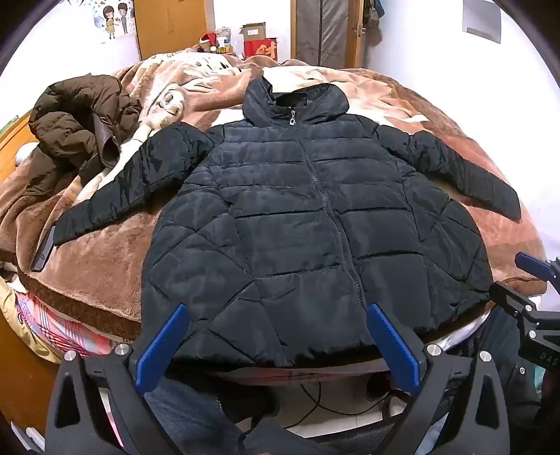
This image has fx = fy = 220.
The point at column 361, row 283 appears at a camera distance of 22.6 cm.
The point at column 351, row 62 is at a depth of 196.8 cm.
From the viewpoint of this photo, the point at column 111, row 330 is 21.4 cm away.
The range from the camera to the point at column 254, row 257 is 25.3 cm.
